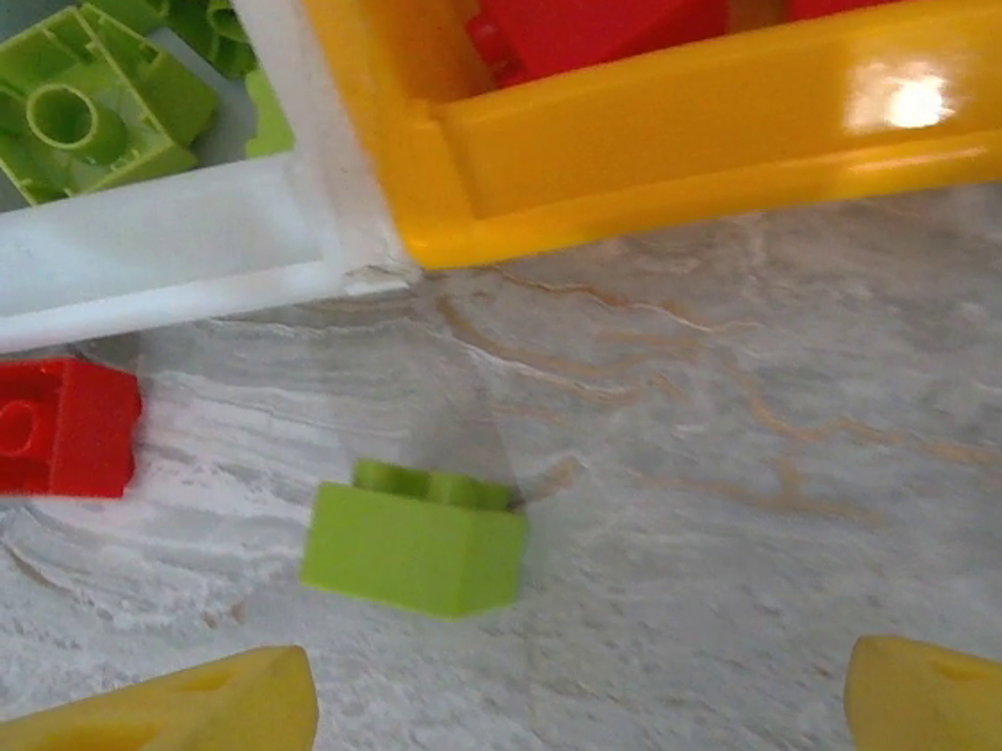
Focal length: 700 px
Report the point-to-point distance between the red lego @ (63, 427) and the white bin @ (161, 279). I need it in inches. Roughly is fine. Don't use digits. Two inches.
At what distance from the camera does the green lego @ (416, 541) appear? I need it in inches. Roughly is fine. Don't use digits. Five inches.
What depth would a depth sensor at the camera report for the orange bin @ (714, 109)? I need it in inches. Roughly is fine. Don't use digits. Four inches.
